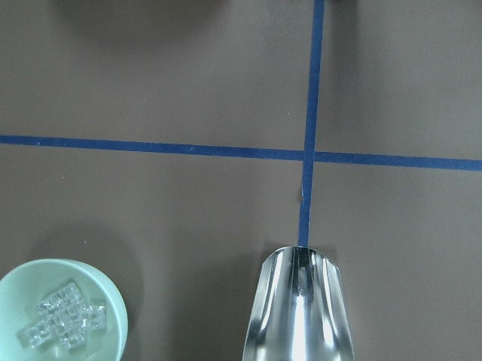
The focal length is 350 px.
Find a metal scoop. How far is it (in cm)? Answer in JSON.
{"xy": [298, 323], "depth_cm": 31.5}
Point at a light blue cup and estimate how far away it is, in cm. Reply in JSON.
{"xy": [24, 287], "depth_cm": 35.3}
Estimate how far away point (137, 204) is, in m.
0.364
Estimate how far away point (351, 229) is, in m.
0.339
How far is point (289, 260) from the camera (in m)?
0.331
